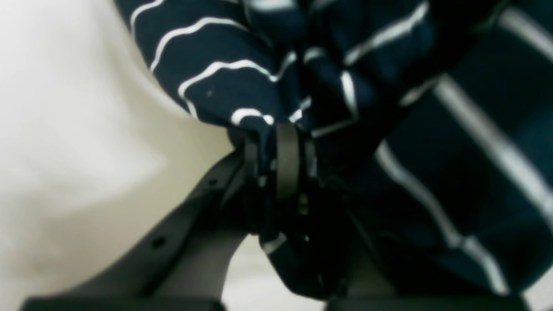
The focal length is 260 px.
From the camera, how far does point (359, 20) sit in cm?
13.4

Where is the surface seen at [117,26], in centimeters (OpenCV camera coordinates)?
(-10.5, -8.5, 16.9)

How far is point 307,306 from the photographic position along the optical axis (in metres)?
0.183

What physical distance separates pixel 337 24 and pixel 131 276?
0.455ft

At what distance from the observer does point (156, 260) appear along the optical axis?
5.7 cm

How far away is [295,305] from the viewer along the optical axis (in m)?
0.186

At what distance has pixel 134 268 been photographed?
5.5cm

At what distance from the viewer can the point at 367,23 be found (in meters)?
0.133

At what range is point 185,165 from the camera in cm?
17.9

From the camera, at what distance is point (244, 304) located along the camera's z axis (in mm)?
194

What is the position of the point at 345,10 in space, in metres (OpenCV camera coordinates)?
(0.036, -0.076, 0.134)

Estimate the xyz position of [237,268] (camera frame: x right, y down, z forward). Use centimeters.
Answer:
(-2.9, 8.4, 19.0)

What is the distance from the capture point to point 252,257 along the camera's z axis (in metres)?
0.186
